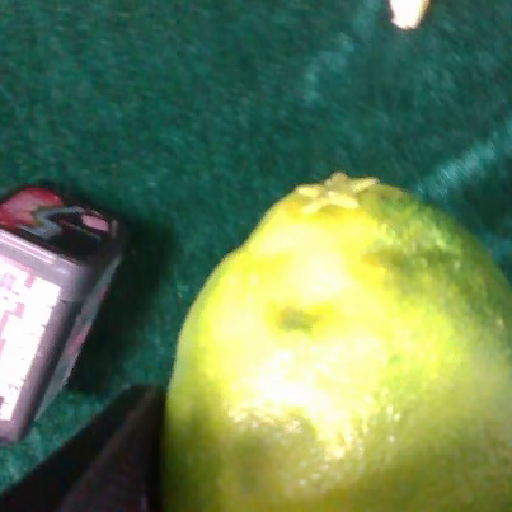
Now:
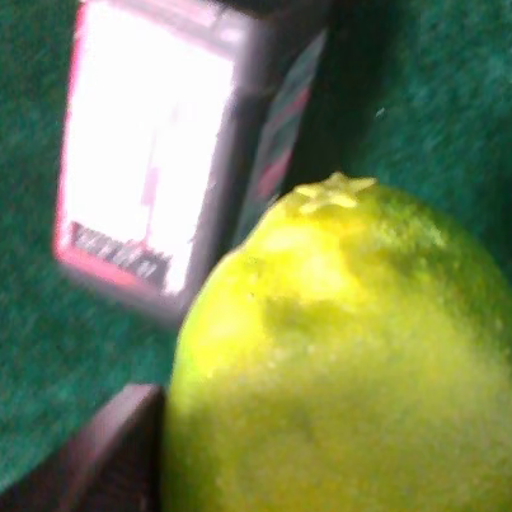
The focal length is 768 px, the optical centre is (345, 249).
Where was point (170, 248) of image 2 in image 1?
[4, 392]
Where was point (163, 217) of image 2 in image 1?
[1, 372]
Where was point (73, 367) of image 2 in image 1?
out of view
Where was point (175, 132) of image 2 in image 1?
[18, 321]
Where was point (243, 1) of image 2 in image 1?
[72, 251]
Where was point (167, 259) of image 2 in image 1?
[0, 399]
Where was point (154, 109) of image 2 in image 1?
[5, 306]
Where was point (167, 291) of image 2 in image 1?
[0, 418]
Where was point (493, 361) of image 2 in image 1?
moved
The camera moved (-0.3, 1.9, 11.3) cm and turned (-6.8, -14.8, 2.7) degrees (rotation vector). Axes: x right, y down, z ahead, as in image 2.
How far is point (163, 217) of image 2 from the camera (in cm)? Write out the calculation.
Match in image 1: (1, 372)
Lens distortion: small
Corrected for the turn = (1, 372) rotated by (6.8, 14.8, -2.7) degrees = (225, 284)
Parallax in y = 284 − 217 = 67 px
Pixels from centre = 284 − 249 = 35 px
Depth = (focal length × move down − pixels from centre × move ahead) ÷ parallax = (768 × 1.9 − 35 × 11.3) ÷ 67 = (1459.2 − 395.5) ÷ 67 = 1063.7 ÷ 67 = 15.9 cm
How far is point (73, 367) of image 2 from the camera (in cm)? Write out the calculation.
Match in image 1: out of view, so can't triangulate
Depth by eye ≈ 25.4 cm
